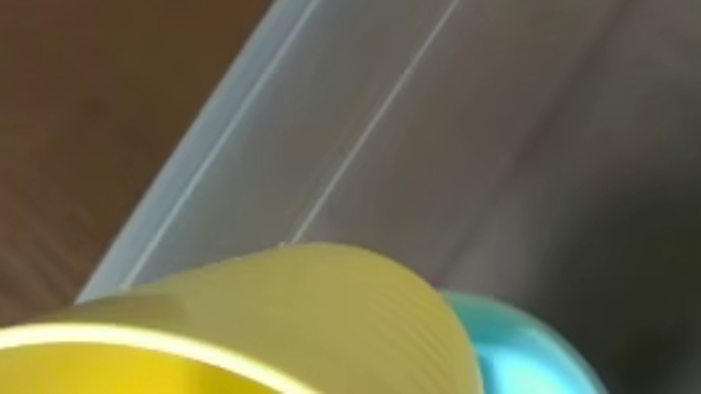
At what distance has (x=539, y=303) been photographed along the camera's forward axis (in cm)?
26.6

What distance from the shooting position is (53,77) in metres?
0.342

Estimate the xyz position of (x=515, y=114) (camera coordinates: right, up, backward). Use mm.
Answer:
(56, 27, -282)

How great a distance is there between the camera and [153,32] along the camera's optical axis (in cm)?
33.2

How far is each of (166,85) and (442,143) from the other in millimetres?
105

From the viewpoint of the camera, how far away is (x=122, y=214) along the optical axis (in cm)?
32.1

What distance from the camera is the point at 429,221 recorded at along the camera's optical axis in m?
0.284

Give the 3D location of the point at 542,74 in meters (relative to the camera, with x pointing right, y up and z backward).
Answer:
(0.064, 0.040, -0.282)

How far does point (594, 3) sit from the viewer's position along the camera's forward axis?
11.06 inches

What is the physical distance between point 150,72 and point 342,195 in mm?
88

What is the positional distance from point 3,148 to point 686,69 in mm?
248

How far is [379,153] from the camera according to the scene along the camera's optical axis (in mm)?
294

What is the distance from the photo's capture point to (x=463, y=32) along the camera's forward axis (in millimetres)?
294

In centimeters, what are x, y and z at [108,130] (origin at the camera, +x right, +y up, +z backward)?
(-8.5, 2.3, -33.0)

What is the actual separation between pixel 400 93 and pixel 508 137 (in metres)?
0.041

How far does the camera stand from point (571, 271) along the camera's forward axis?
26.5 cm
